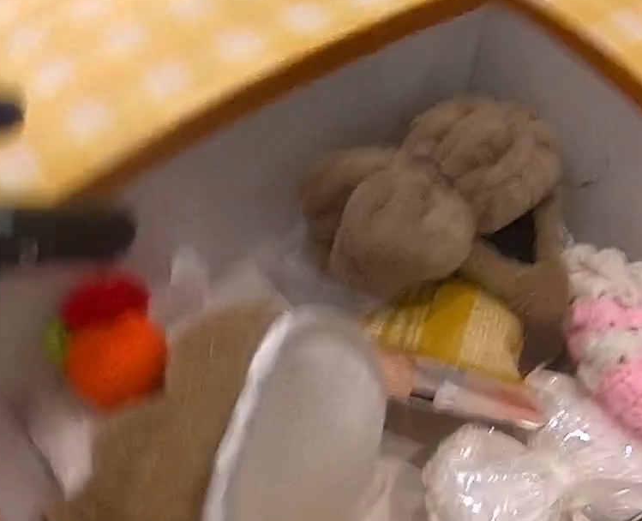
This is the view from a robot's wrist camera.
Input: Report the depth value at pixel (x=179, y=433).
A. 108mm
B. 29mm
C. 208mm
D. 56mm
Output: C
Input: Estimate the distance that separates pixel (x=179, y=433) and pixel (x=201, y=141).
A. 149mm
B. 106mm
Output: B
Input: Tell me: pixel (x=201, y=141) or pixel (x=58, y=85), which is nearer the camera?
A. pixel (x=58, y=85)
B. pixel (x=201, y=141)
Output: B
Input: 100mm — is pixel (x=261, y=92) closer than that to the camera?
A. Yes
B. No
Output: B
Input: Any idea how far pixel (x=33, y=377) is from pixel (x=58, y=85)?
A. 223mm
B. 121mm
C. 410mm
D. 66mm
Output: A
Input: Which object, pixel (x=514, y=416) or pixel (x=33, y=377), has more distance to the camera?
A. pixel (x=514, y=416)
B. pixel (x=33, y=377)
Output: B
